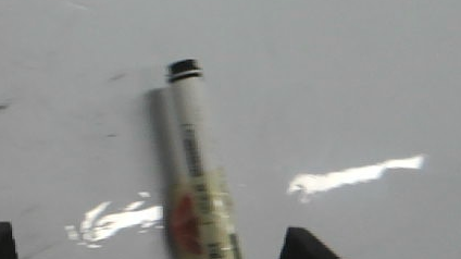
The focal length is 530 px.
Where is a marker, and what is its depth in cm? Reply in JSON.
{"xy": [210, 192], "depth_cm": 23.3}
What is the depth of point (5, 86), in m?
0.227
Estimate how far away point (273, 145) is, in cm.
26.5
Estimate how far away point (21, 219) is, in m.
0.218
